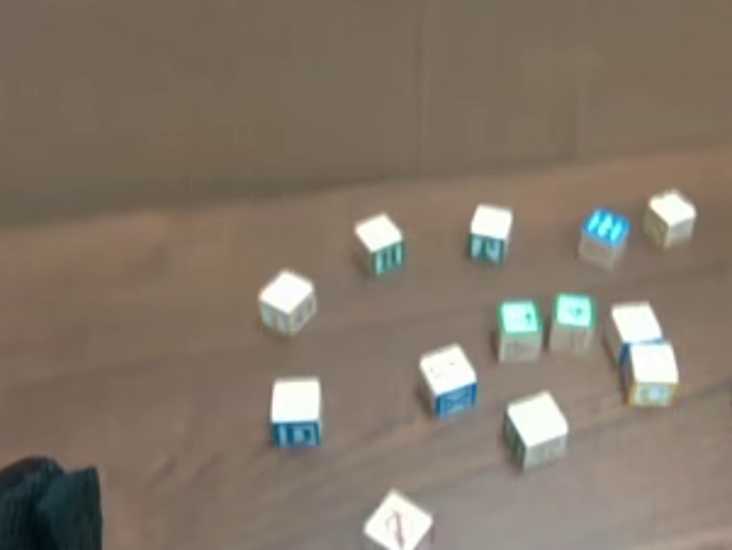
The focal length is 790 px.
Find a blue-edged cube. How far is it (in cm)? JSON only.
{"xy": [448, 380], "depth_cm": 53.1}
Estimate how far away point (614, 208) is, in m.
0.717
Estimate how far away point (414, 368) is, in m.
0.574
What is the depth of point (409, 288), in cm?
63.2
